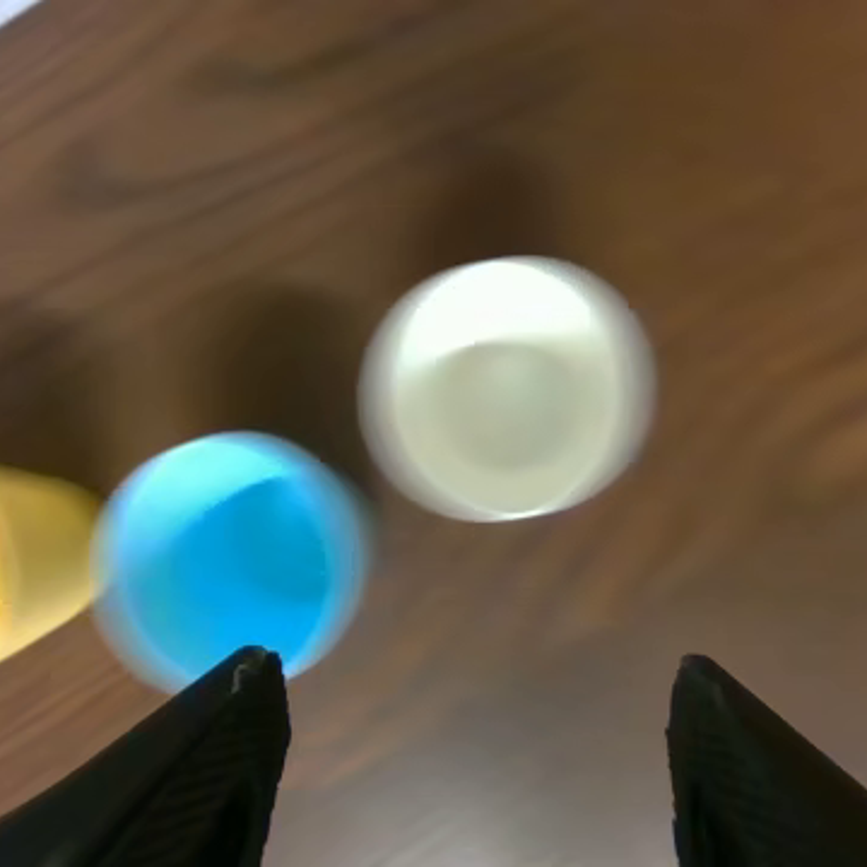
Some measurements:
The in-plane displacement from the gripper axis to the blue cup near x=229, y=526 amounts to 0.09 meters to the left and 0.09 meters down.
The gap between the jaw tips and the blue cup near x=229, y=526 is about 0.23 meters.
